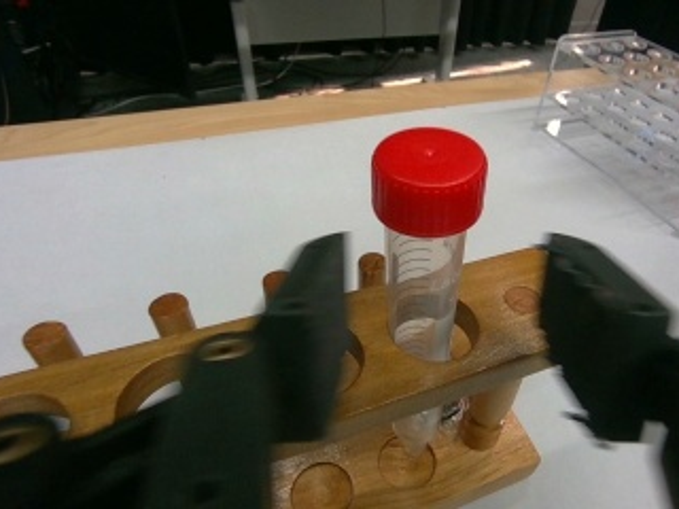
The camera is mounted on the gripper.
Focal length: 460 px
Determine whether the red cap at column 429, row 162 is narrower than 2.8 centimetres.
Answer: yes
